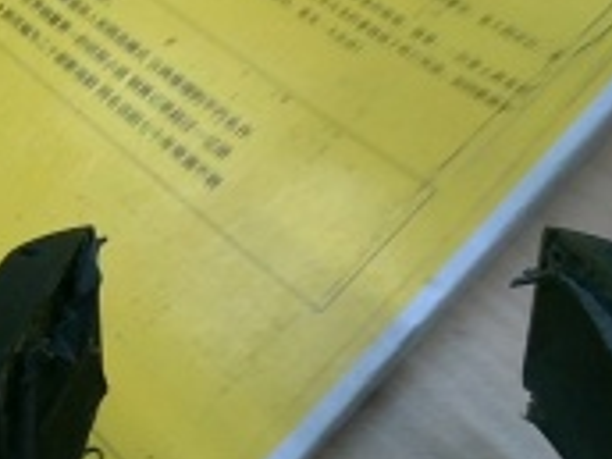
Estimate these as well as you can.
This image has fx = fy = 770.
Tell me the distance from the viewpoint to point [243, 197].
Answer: Along the camera's viewing axis, point [243, 197] is 157 millimeters out.
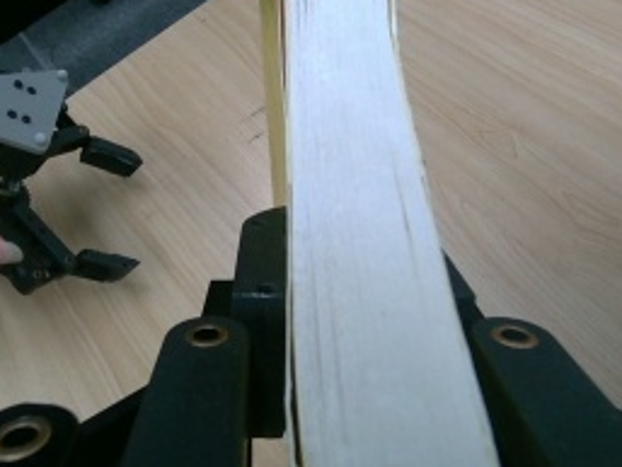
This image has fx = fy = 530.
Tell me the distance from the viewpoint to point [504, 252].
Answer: Along the camera's viewing axis, point [504, 252] is 329 millimeters out.
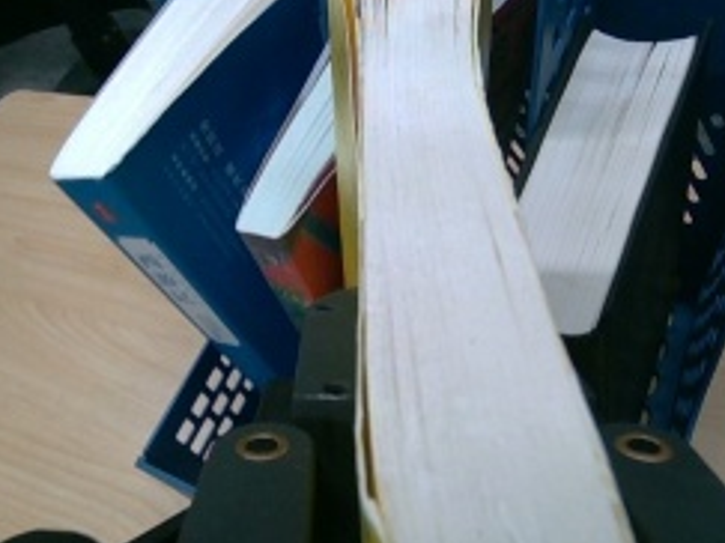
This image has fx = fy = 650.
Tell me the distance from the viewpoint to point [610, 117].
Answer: Along the camera's viewing axis, point [610, 117] is 236 millimeters out.
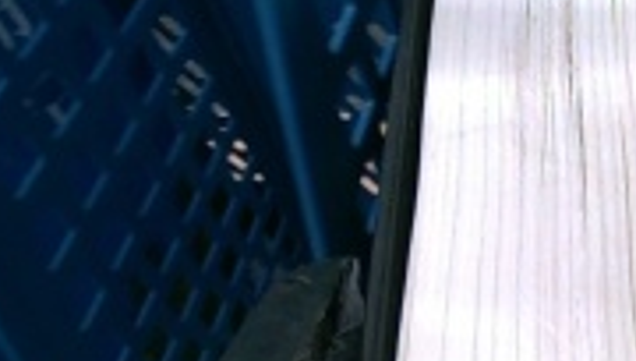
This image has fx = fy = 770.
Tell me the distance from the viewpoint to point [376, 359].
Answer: Along the camera's viewing axis, point [376, 359] is 82 millimeters out.
